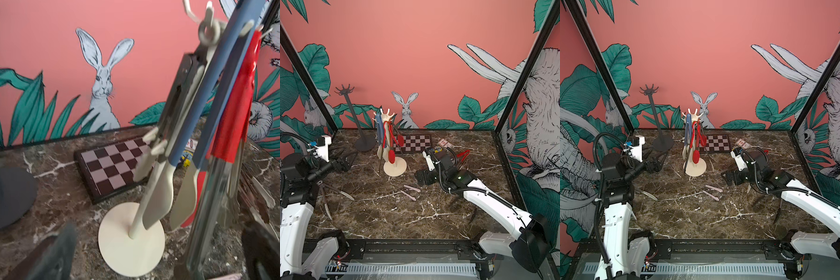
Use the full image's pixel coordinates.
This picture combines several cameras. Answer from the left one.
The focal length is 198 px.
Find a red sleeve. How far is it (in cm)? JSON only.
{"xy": [233, 116], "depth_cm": 19.2}
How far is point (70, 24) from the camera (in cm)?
46.9
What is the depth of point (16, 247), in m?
0.35
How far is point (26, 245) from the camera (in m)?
0.35
